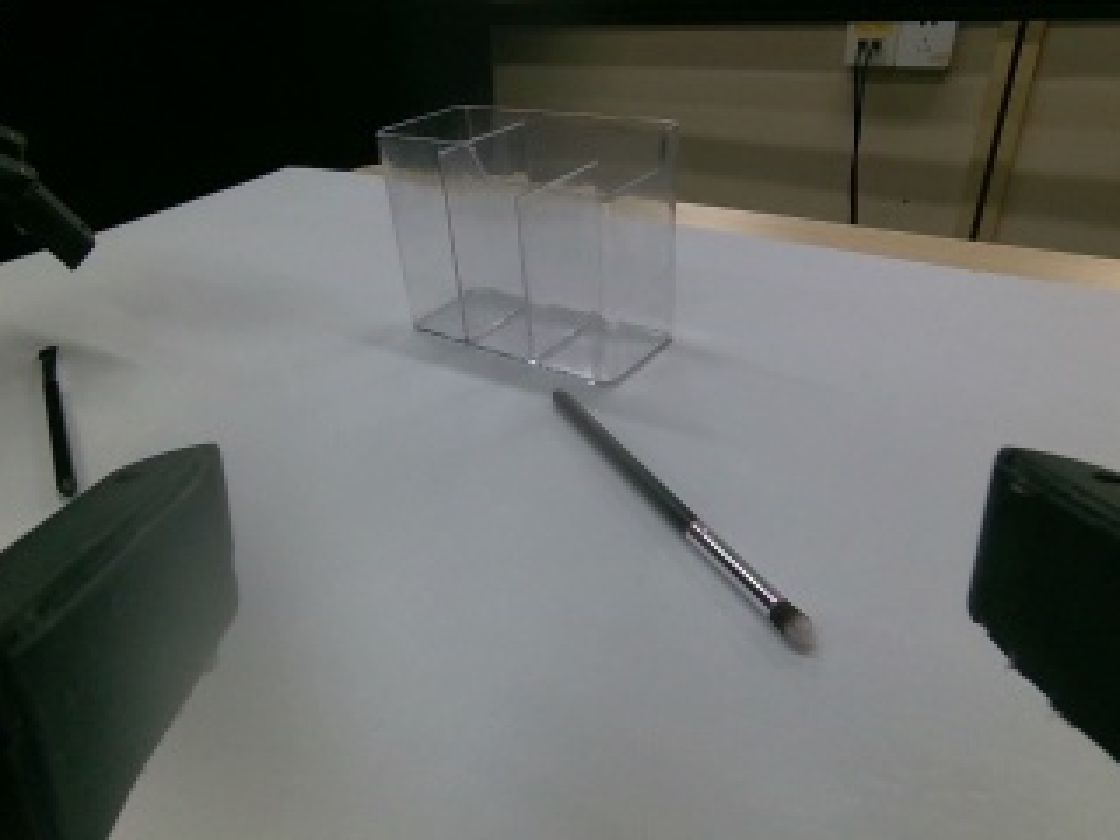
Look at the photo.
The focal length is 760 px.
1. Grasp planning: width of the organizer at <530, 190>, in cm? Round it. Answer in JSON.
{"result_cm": 13}
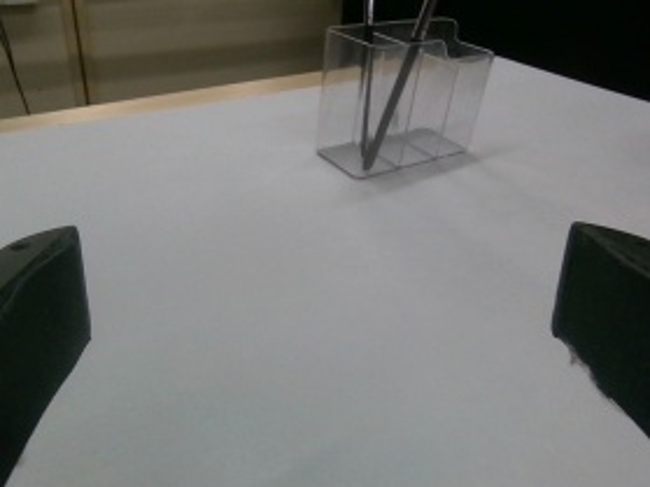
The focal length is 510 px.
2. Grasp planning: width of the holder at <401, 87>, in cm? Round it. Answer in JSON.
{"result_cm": 13}
